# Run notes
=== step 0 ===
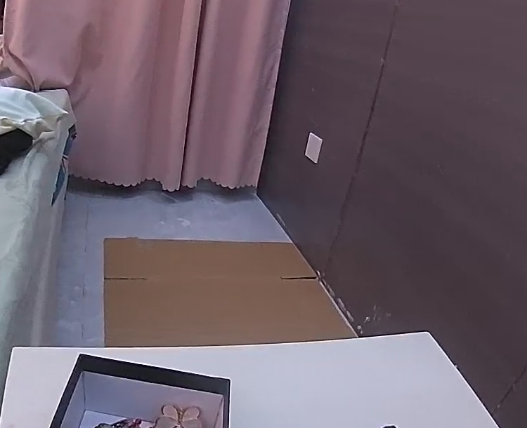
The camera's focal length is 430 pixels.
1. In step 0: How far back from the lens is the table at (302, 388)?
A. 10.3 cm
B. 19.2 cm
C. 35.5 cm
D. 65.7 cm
C
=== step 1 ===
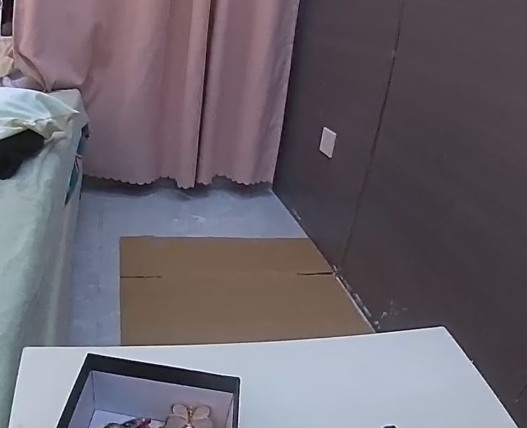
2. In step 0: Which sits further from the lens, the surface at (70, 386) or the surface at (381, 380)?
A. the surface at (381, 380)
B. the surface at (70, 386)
A
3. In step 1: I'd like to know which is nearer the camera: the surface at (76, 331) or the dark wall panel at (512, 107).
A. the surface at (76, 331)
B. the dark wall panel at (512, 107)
B
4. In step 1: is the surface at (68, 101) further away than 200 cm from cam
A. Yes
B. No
B
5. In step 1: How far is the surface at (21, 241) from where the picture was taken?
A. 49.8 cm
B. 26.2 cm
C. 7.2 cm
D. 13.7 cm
A
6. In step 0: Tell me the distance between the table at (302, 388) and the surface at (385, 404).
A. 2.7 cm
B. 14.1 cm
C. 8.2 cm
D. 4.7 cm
C
